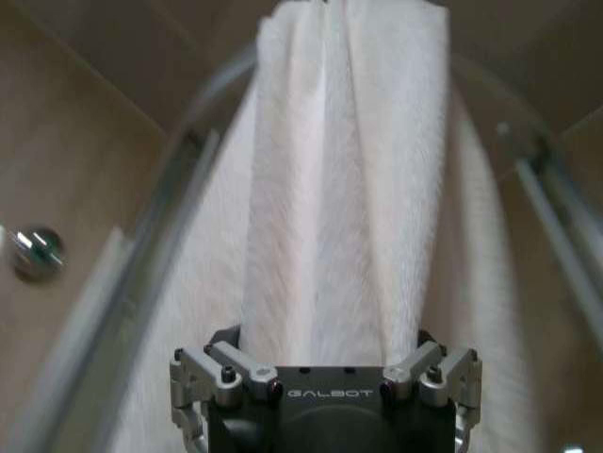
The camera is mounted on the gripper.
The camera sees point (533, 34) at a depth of 29.9 inches.
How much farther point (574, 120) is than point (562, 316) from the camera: 5.2 inches.
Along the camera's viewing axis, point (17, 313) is 23.7 inches out.
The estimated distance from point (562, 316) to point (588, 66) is 19.4 inches.
